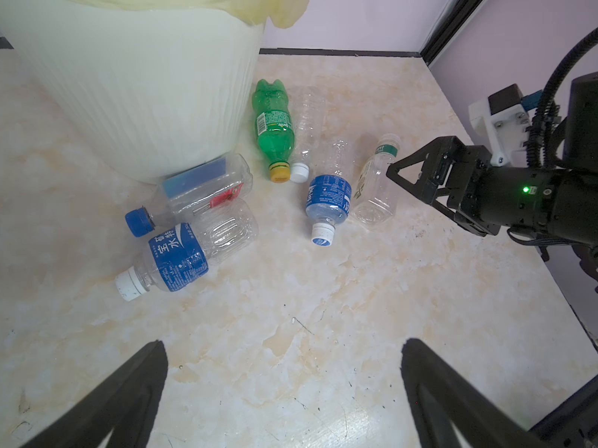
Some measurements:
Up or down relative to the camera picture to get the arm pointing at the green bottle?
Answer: up
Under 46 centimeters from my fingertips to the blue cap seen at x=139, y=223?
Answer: yes
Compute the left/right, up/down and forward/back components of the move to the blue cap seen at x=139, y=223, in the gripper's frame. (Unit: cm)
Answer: 16.6 centimeters left, 5.5 centimeters down, 20.1 centimeters forward
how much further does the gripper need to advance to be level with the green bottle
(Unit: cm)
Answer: around 33.1 centimeters
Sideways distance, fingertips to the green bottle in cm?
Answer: 0.7 centimeters left
